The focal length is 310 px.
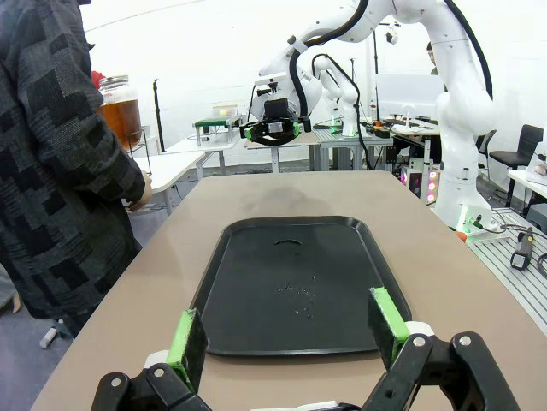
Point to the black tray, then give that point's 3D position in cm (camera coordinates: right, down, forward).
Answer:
(295, 282), at (2.9, 10.1, 42.7)

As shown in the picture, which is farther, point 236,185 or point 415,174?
point 415,174

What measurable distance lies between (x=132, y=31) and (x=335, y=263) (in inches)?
153.52

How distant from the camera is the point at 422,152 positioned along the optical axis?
2555 millimetres

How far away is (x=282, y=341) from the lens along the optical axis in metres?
0.327

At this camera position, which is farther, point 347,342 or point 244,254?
point 244,254

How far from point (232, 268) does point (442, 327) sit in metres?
0.311

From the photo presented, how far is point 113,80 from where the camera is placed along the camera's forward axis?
854 millimetres

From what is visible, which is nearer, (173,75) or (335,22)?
(335,22)

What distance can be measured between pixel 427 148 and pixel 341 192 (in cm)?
200.5

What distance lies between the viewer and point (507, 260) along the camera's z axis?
0.631 m

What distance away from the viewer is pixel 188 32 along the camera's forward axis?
10.073 feet

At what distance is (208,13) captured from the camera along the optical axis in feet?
9.760

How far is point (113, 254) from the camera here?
54.1cm

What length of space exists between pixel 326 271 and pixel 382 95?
7.724 ft

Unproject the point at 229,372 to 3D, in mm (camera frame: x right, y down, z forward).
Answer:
(-46, 165, 285)

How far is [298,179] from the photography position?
2.810 feet

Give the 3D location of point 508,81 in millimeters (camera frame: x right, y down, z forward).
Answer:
(2390, -1319, 2325)
